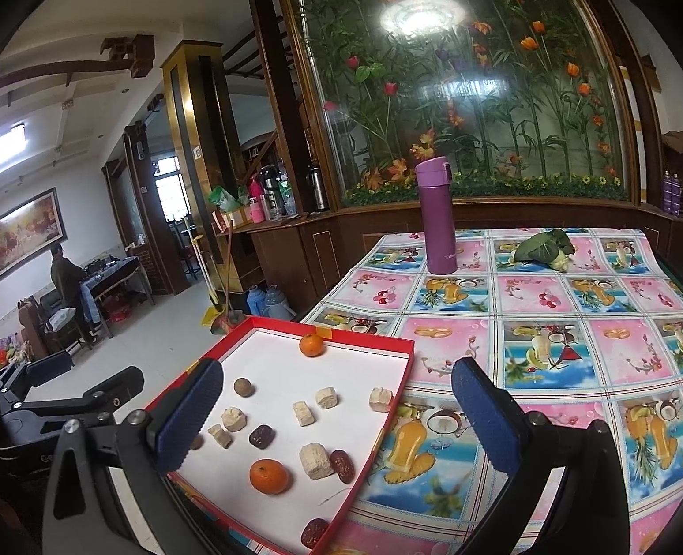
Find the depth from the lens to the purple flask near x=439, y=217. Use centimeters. Close to 47.7 cm.
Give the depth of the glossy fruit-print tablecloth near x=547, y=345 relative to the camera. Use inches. About 10.5 in from the camera.
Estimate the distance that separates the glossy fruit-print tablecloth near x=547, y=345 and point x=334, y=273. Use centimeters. Best guess: 150.9 cm.
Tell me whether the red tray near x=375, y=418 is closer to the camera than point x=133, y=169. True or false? True.
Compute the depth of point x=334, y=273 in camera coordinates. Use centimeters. 173.8 cm or so.
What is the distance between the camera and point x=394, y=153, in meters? Estimated at 1.362 m.
